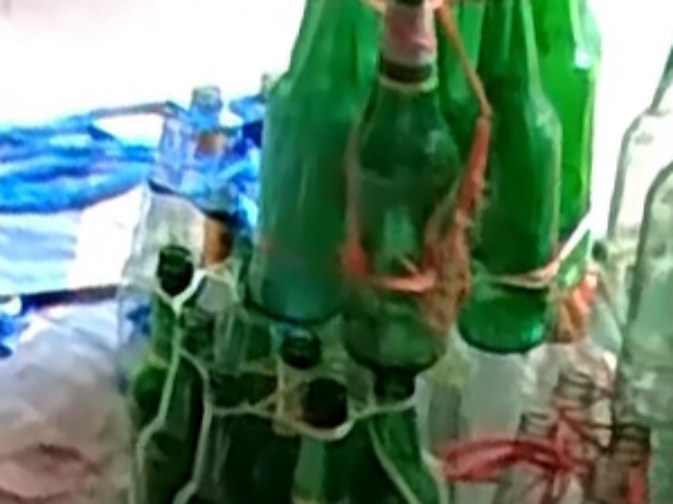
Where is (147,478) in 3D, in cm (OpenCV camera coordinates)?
(-13.3, 16.0, 109.9)

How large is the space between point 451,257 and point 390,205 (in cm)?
5.1

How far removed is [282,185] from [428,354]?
0.151m

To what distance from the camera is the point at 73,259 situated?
1552 mm

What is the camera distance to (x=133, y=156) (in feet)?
5.467

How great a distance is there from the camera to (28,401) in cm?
139.5

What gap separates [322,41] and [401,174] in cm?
10.0

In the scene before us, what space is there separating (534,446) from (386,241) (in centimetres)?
16.2

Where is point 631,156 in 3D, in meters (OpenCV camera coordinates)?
(0.194, -0.063, 1.012)

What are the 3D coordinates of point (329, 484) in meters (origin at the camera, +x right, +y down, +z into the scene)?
(-0.004, 0.152, 1.009)

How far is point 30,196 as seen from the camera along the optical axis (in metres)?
1.639

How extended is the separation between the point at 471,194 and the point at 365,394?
152mm

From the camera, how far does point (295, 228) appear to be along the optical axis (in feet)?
3.360

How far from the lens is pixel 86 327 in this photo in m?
1.447

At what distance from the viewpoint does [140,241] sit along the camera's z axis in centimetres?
127.6

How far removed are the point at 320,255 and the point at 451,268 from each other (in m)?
0.087

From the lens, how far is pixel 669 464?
103.6 cm

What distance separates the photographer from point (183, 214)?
4.077ft
